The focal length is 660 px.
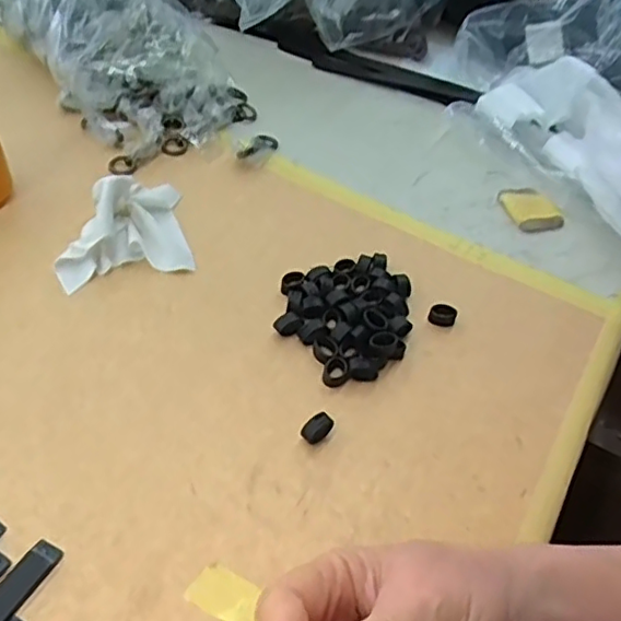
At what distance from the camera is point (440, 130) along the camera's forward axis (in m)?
0.69

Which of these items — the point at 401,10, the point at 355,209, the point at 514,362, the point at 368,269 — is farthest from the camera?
the point at 401,10

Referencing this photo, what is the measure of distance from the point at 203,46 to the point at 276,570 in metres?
0.52

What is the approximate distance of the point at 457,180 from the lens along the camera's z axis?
2.093ft

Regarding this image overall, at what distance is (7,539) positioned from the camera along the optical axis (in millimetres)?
348

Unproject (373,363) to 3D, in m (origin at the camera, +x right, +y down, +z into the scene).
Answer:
(0.043, 0.036, 0.445)

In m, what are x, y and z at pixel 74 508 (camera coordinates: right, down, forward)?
(-0.131, 0.110, 0.365)

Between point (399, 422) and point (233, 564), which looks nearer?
point (233, 564)

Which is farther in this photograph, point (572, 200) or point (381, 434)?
point (572, 200)

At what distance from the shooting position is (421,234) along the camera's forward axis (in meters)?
0.57

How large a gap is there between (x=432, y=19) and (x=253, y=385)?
0.61 meters

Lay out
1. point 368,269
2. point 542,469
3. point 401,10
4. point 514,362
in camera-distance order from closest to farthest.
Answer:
point 542,469, point 514,362, point 368,269, point 401,10

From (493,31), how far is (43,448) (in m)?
0.69

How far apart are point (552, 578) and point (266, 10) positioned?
0.63 metres

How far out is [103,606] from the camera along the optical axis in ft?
1.09

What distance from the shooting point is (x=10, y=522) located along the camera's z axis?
0.35 metres

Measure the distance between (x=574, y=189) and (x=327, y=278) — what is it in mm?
259

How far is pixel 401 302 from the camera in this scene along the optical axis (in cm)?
48.5

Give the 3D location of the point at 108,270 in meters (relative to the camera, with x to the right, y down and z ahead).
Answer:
(-0.153, -0.030, 0.498)

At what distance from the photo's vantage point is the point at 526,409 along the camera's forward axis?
1.445 ft

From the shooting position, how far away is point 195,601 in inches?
13.28

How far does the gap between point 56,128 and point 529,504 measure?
20.91 inches

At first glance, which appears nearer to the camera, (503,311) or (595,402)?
(595,402)
